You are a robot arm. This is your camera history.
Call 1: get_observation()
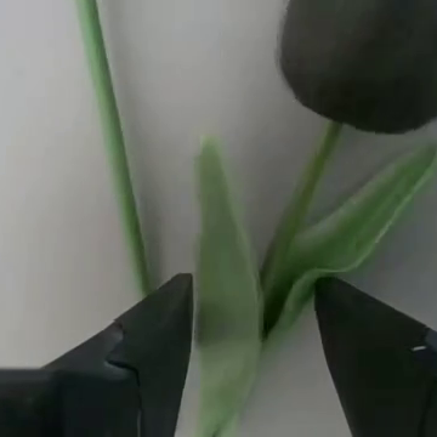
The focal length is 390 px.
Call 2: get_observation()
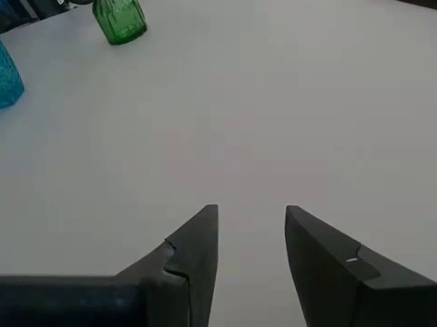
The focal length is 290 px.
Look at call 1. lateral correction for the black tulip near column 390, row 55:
right by 1.0 in
